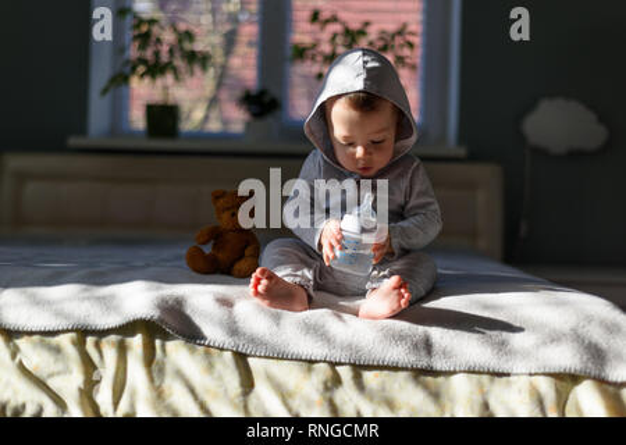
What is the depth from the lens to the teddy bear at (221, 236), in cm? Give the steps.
Edge pixels: (222, 189), (222, 274)
Real size parallel to the image plane ≈ 20.6 cm
Size in pixels = 274 - 189 = 85 px
Focal length ≈ 690 px
Depth = focal length * real size / size in pixels = 690 * 20.6 / 85 = 167.2 cm
